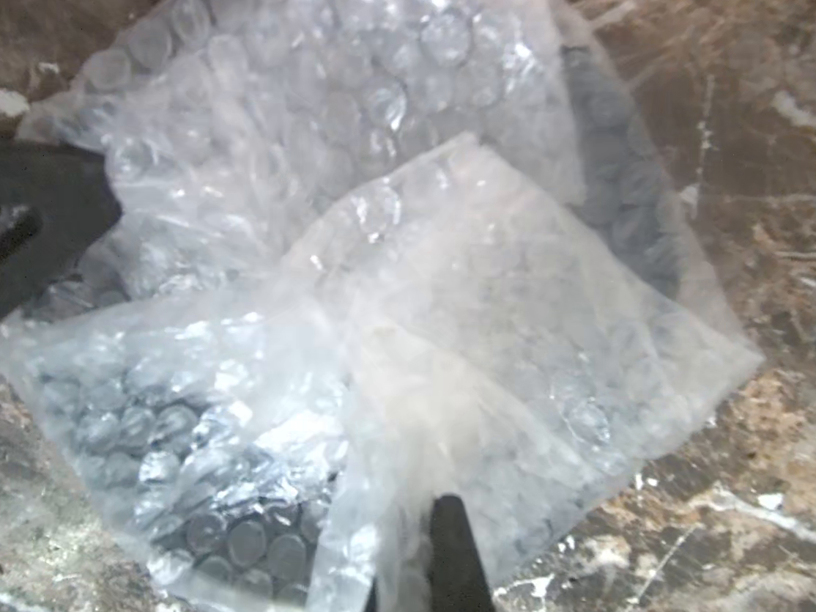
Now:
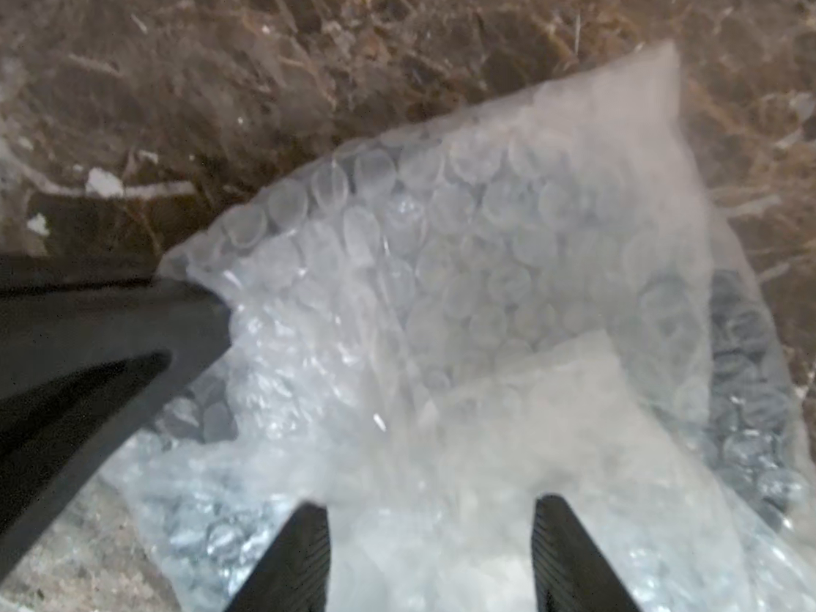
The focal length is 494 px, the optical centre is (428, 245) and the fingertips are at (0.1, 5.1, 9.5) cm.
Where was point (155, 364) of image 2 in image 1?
[24, 232]
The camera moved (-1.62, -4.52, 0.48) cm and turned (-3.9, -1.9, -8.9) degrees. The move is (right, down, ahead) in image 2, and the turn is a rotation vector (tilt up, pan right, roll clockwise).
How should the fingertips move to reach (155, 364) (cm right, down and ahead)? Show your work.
Match in image 1: (24, 232)
Lens distortion: small
Without the rotation = (24, 232) rotated by (3.9, 1.9, 8.9) degrees = (57, 139)
Shift in y = 139 - 364 = -225 px
Pixels from centre = 139 - 245 = -106 px
Depth = (focal length * move down - pixels from centre * move ahead) / shift = (494 * (-4.52) - (-106) * 0.48) / (-225) = (-2232.88 - (-50.88)) / (-225) = -2182 / (-225) = 9.7 cm
Right of the camera = (x - centre x) * depth / focal length = (155 - 428) * 9.7 / 494 = -5.4 cm
Down from the camera = (y - centre y) * depth / focal length = (364 - 245) * 9.7 / 494 = 2.3 cm
From the fingertips = (right, down, depth) - fingertips = (-5.4, 2.3, 9.7) - (0.1, 5.1, 9.5) = (-5.5, -2.8, 0.2) cm
Would the fingertips close on that exact spot? no
